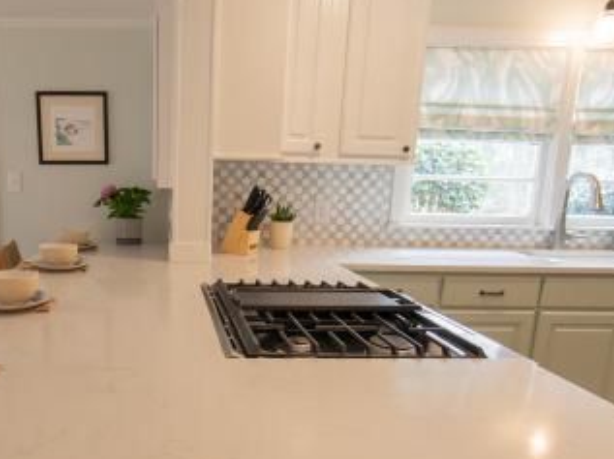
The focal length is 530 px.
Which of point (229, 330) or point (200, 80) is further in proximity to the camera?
point (200, 80)

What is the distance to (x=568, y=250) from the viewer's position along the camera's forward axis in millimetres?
3344

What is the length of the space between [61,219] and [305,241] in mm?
1474

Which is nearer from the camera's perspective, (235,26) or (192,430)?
(192,430)

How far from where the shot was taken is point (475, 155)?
3.29 meters

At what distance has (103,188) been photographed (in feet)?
9.84

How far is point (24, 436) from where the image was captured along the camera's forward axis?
0.63 m

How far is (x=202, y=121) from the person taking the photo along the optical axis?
82.6 inches

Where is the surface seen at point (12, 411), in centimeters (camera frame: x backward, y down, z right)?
(-70, 28, -44)

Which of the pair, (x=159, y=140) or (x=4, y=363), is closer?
(x=4, y=363)

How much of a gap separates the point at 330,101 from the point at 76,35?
1542 millimetres

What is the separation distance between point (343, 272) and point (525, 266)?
3.37 ft

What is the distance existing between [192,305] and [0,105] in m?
2.24

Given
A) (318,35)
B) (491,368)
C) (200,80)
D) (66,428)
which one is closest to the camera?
(66,428)

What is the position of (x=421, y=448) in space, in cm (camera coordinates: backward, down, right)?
(-73, 30, 15)

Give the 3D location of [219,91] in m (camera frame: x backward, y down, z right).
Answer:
(-2.30, -0.58, -0.39)

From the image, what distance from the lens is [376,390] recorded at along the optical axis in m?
0.92

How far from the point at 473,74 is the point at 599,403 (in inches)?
99.4

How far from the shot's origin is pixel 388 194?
124 inches

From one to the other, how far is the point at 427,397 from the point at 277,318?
518mm

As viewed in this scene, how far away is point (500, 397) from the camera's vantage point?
37.3 inches

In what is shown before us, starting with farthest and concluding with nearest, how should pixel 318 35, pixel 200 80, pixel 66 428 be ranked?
pixel 318 35 → pixel 200 80 → pixel 66 428

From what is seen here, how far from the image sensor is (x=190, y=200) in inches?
84.2
